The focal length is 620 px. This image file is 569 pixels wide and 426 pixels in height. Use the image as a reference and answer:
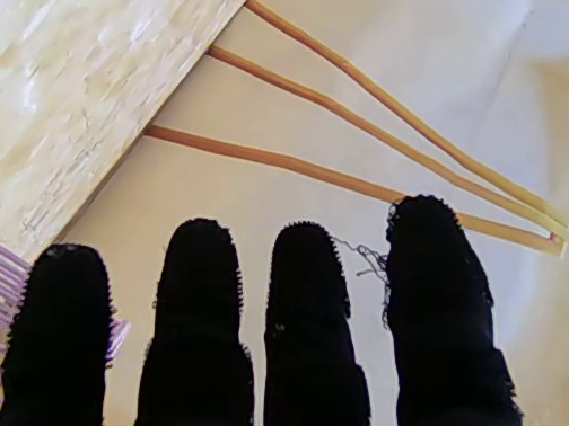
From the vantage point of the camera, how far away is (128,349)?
48.7 centimetres

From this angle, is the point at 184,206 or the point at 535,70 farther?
the point at 535,70

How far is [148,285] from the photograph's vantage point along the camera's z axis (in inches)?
19.70

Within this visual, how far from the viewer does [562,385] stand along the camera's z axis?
0.485 meters

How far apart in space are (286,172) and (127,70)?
17.9cm

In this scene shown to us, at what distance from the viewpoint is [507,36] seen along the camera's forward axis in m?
0.592

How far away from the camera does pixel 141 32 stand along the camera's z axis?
1.207 feet

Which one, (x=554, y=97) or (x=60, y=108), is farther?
(x=554, y=97)

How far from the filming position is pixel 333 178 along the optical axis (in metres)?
0.522

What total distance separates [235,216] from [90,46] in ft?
0.750

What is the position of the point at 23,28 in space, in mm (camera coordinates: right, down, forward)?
(-99, -71, 240)

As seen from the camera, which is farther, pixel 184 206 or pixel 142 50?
pixel 184 206

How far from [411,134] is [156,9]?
0.868 feet

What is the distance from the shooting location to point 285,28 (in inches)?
22.38

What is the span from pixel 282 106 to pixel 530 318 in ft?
0.901

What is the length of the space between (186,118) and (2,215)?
215mm

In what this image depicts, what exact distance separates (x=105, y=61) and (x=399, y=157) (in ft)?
0.905

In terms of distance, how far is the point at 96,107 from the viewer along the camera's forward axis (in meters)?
0.380

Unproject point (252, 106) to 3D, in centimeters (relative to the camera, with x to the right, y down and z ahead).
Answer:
(-2.8, -9.5, 54.4)

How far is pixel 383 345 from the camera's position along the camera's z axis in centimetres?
48.8

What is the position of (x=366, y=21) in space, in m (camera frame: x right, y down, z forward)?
(0.079, -0.185, 0.577)

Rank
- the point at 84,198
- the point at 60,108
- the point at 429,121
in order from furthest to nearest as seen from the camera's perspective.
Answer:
the point at 429,121
the point at 84,198
the point at 60,108

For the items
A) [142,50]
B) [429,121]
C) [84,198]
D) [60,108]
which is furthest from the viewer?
[429,121]
